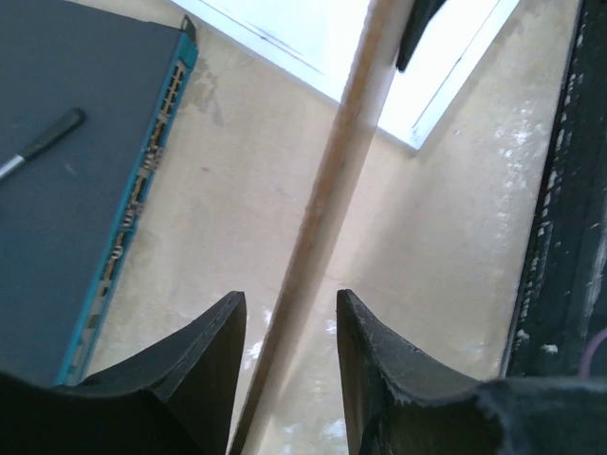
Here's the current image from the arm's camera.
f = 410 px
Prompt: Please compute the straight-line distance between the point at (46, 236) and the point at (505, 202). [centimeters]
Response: 50.3

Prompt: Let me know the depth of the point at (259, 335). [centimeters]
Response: 45.7

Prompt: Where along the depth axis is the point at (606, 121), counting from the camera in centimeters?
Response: 42.4

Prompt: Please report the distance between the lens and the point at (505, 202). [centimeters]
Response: 43.5

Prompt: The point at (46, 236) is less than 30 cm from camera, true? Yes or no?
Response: no

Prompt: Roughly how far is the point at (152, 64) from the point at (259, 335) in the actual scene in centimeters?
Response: 32.3

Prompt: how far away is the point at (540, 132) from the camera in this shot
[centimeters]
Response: 43.7

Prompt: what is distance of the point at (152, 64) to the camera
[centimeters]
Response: 45.5

